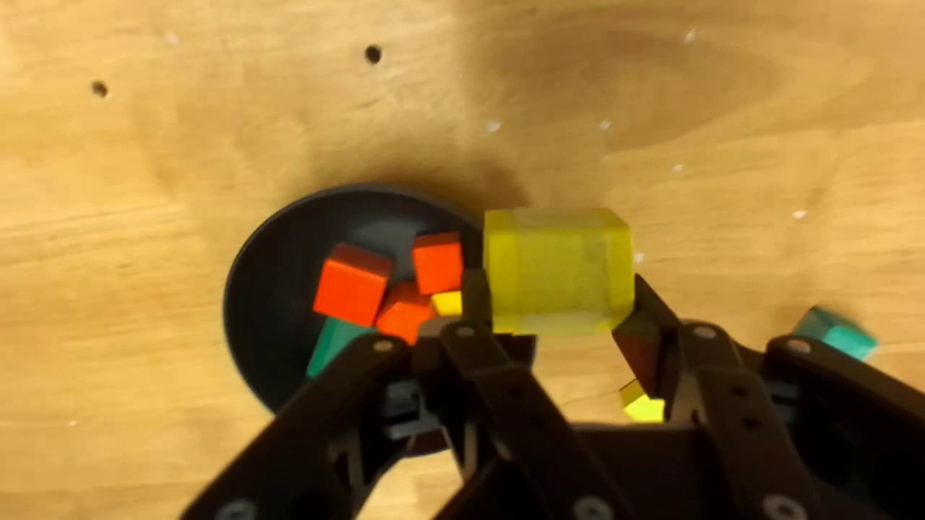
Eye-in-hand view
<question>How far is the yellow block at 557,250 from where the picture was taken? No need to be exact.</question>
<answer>The depth is 0.15 m.</answer>
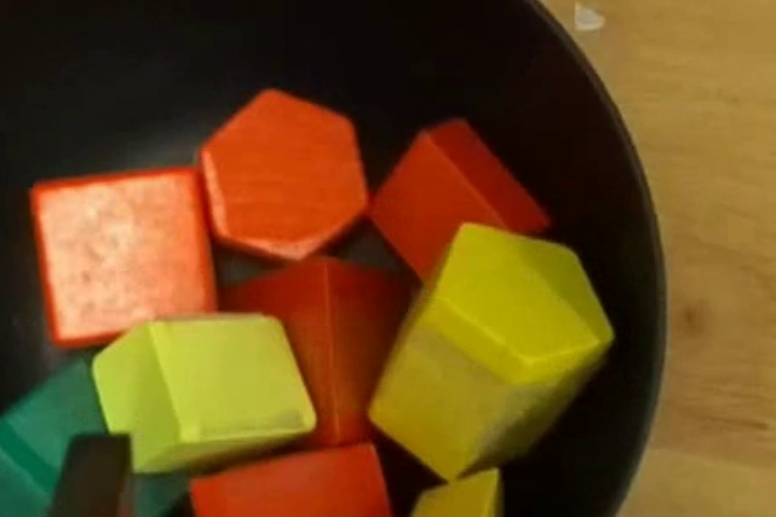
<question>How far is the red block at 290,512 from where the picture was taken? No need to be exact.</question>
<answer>The depth is 0.27 m.</answer>
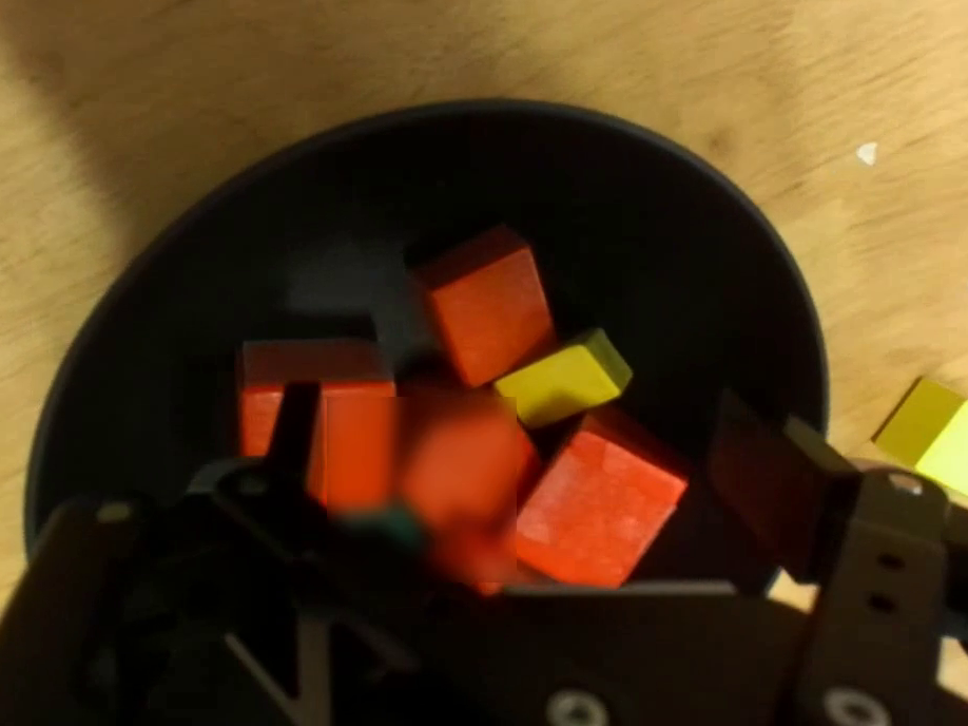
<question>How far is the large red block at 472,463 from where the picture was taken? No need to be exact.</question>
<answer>The depth is 0.20 m.</answer>
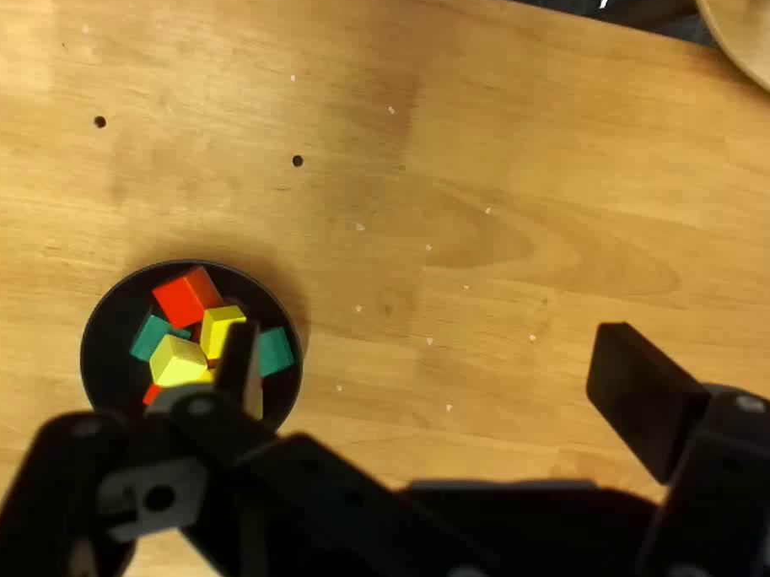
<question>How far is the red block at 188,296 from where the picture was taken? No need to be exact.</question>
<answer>The depth is 0.48 m.</answer>
